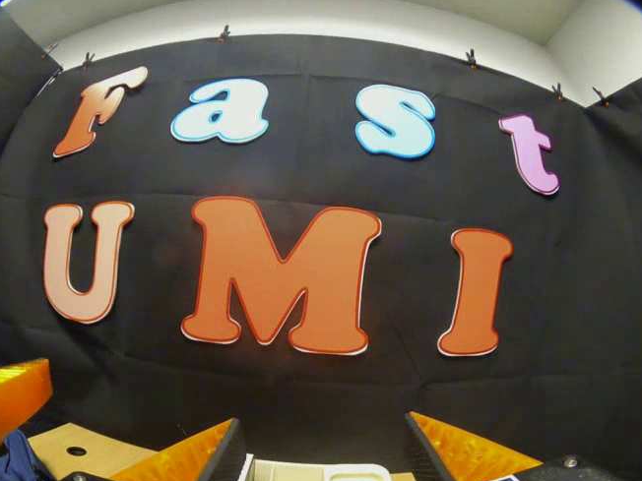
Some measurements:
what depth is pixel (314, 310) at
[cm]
53.1

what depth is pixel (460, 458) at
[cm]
7.9

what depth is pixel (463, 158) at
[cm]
60.4

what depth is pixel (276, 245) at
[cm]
55.0

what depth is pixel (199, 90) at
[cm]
64.1

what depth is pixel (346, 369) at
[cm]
52.7

